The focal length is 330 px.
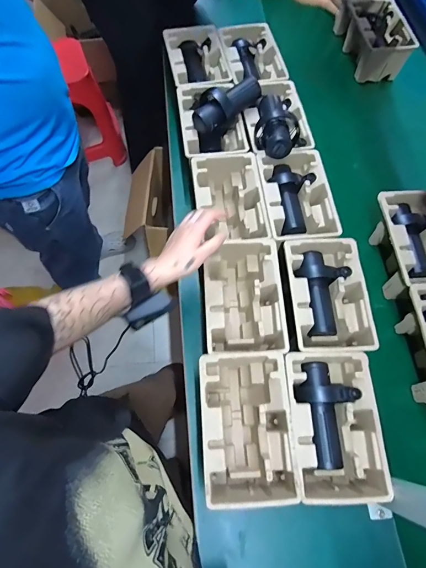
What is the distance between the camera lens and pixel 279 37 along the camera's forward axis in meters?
1.16

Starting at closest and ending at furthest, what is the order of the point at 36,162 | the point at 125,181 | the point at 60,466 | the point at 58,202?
the point at 60,466, the point at 36,162, the point at 58,202, the point at 125,181

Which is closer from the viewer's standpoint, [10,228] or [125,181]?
[10,228]

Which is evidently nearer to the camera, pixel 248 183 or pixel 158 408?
pixel 158 408

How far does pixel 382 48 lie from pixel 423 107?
23.0cm

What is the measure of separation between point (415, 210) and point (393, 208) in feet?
0.23

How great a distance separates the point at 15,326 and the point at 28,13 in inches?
24.91

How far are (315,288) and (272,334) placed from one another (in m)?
0.14

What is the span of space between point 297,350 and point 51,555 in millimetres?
471

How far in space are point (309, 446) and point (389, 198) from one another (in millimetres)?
540

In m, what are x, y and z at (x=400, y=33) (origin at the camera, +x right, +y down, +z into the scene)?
(0.547, -0.730, 0.964)

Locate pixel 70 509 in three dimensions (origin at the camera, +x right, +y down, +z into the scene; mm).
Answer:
(-87, 137, 202)

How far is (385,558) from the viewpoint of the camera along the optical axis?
0.56 meters

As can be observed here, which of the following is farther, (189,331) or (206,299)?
(189,331)

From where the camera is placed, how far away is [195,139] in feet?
2.50

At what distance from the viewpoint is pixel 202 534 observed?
553 millimetres

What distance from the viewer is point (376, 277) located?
78.4 centimetres

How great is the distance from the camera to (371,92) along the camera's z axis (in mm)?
1069

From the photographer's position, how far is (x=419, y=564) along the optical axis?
63.3 centimetres

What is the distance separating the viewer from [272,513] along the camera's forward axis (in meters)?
0.58

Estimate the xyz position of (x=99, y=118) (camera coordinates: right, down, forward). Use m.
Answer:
(-0.546, -0.796, 1.597)

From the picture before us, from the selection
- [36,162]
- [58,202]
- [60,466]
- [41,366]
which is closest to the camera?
[60,466]

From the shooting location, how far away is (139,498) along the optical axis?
257 mm
